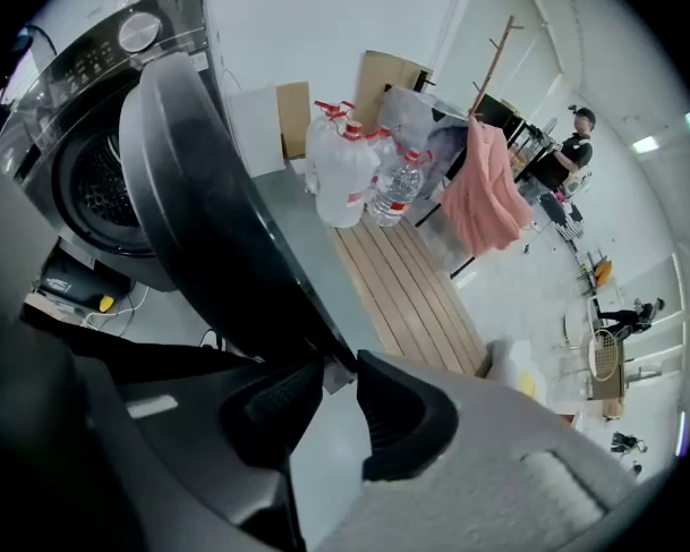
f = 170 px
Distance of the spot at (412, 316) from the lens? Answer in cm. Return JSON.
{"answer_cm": 85.1}

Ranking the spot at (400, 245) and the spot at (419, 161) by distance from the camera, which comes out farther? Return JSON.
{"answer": "spot at (400, 245)"}

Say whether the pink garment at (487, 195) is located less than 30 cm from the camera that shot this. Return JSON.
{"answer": false}

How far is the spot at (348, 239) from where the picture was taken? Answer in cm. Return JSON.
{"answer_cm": 93.2}

